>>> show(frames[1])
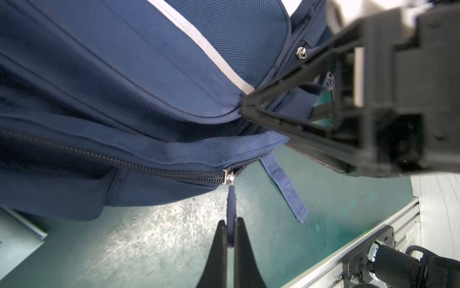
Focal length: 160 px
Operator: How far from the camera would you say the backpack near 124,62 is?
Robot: 99 millimeters
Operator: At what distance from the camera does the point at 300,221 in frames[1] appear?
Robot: 252 millimeters
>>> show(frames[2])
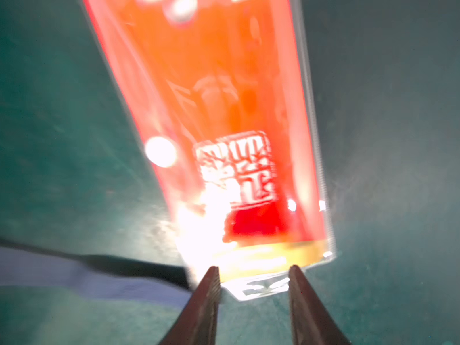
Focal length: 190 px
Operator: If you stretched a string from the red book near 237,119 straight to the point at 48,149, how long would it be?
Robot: 104 millimeters
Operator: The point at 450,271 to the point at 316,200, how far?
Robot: 108 millimeters
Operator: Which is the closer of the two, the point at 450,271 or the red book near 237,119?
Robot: the red book near 237,119
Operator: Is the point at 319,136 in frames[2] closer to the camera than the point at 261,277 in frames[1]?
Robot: no
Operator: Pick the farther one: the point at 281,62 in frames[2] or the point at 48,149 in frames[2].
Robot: the point at 48,149 in frames[2]
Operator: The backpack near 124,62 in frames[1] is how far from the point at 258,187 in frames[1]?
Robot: 190 millimeters
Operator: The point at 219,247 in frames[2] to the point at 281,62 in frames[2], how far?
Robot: 91 millimeters
